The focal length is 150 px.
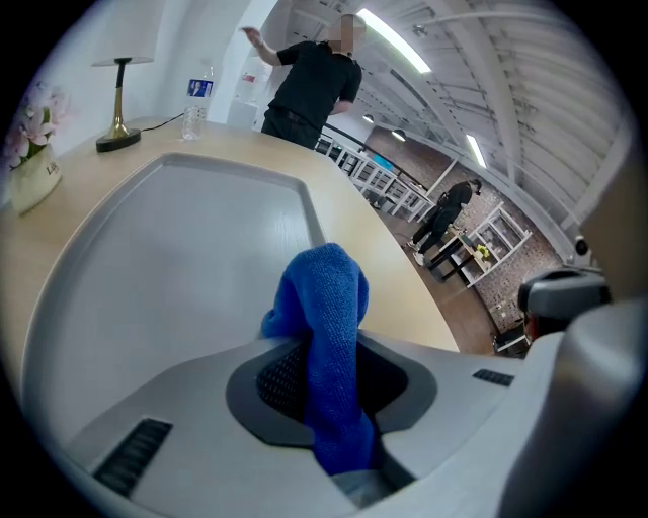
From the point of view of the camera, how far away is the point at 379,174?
3.393m

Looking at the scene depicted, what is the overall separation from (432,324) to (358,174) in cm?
326.9

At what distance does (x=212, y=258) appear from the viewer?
11.7 centimetres

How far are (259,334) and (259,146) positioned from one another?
53.9cm

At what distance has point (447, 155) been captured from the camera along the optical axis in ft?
11.520

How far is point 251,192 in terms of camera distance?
203mm

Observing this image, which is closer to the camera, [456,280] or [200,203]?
[200,203]

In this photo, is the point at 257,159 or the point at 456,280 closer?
the point at 257,159

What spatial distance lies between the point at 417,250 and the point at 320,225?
275.2 centimetres

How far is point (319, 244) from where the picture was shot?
0.588ft

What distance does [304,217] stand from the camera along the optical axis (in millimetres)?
218

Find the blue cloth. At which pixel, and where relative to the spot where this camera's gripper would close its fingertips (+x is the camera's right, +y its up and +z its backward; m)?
[326, 304], offset (-0.007, 0.025, 0.019)

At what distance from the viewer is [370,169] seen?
327.4 centimetres

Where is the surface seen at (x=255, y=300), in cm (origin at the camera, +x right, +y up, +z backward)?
(-5.5, -3.5, -11.3)

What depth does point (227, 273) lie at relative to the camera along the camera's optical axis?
0.381 feet

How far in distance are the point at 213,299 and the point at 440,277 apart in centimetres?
330.2

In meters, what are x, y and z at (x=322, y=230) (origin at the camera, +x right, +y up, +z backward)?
(-0.003, 0.034, -0.188)

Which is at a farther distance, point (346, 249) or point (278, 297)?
point (346, 249)
